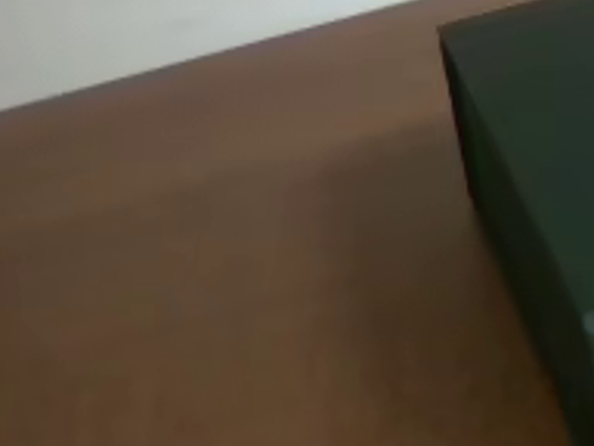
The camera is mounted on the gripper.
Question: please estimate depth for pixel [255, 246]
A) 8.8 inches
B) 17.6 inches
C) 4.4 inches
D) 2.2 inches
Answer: B

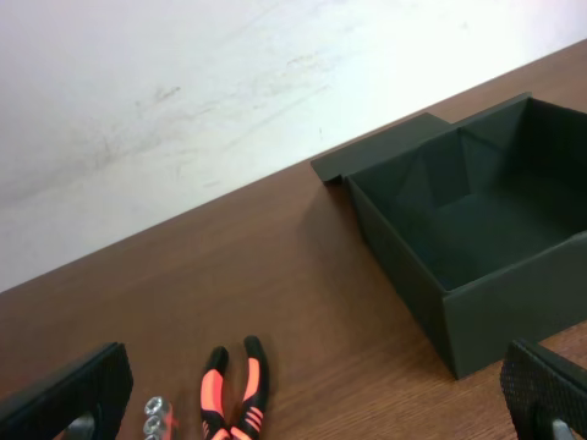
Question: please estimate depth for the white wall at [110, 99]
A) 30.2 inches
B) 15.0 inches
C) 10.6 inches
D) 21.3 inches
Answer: D

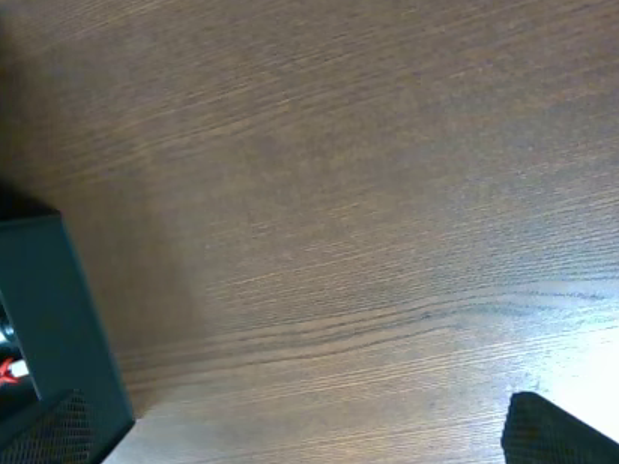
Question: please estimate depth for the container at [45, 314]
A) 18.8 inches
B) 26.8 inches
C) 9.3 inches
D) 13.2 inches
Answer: D

